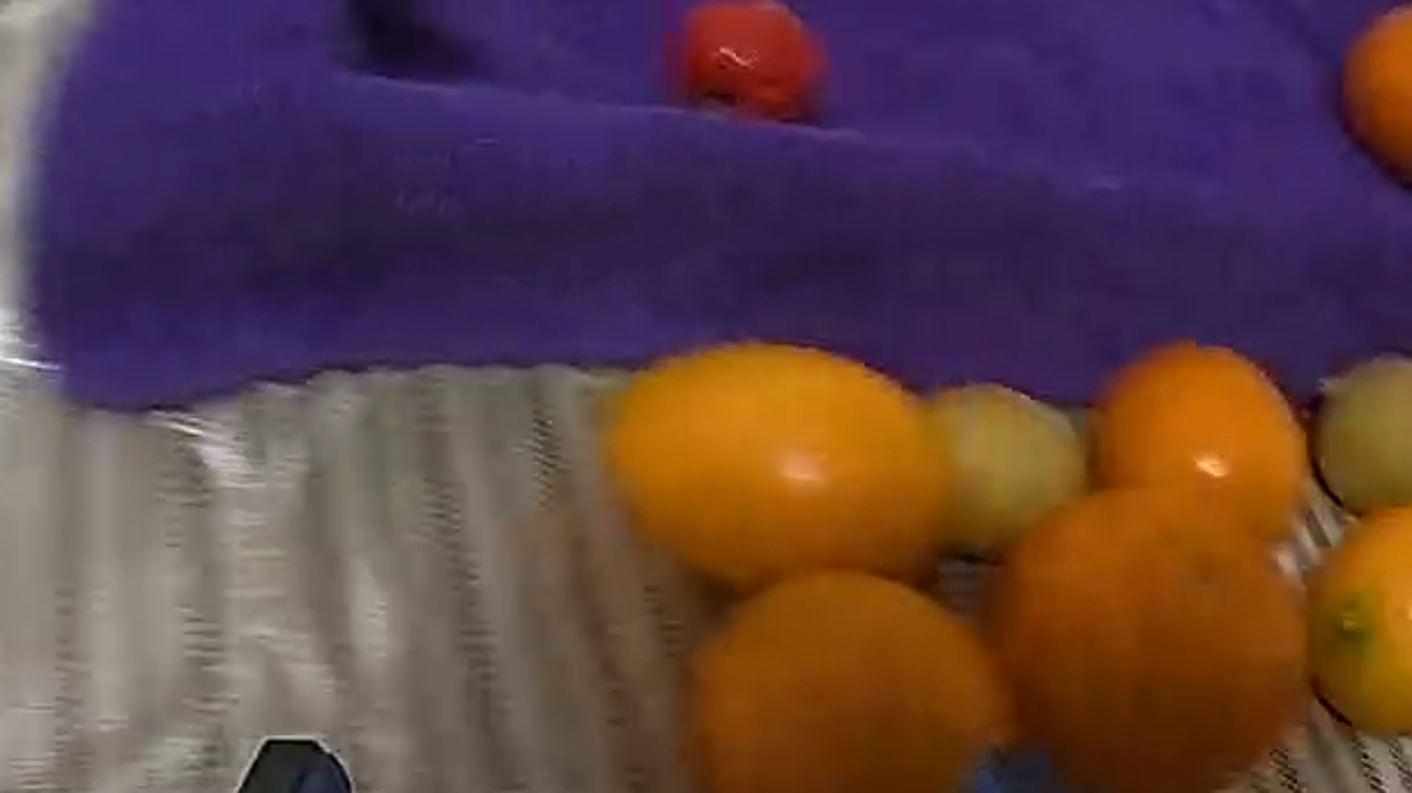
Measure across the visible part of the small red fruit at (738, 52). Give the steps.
True size ~ 2.4 cm
Edge pixels: (675, 42), (825, 67)
Apparent size = sqrt((825 - 675)**2 + (67 - 42)**2) = 152 px
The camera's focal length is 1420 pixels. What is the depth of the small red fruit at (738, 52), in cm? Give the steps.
Distance = focal length * true size / apparent size = 1420 * 2.4 / 152 = 22.4 cm
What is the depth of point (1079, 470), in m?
0.18
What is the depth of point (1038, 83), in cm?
27.4
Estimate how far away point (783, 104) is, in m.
0.22
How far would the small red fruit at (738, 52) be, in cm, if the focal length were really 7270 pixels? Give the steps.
Distance = focal length * true size / apparent size = 7270 * 2.4 / 152 = 114.8 cm
